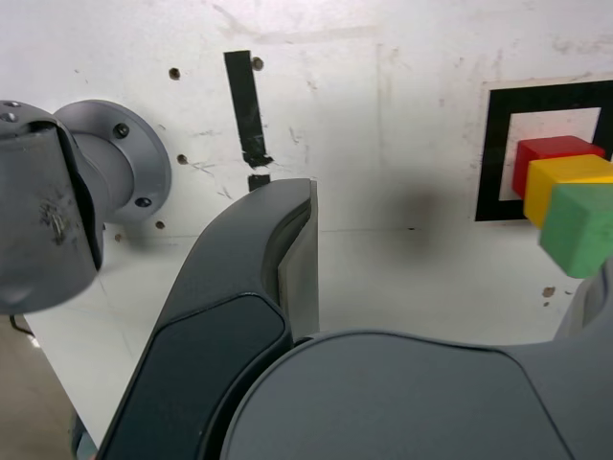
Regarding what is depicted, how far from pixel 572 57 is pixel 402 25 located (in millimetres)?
116

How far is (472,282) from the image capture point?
1.120 ft

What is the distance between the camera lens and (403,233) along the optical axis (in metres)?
0.326

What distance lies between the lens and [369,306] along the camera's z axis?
366 mm

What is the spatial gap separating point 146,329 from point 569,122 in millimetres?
438

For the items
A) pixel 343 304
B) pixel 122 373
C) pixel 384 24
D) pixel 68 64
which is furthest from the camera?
pixel 122 373

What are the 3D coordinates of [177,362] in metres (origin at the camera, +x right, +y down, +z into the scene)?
(-0.022, 0.024, 0.066)

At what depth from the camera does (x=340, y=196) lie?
31.6 centimetres

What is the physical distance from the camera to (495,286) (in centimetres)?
34.1

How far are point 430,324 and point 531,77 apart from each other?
0.757 feet

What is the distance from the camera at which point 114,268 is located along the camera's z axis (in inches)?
14.94

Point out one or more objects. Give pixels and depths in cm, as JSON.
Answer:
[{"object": "red cube", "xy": [548, 147], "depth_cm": 26.2}]

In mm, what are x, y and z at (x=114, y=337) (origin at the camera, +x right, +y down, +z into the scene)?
(-217, 123, 426)

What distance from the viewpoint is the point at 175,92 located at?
29.0 centimetres

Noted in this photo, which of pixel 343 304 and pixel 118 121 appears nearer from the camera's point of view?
pixel 118 121

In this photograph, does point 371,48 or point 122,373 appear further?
point 122,373

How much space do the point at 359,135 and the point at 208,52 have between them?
0.129 meters

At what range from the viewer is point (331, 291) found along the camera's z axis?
1.183ft
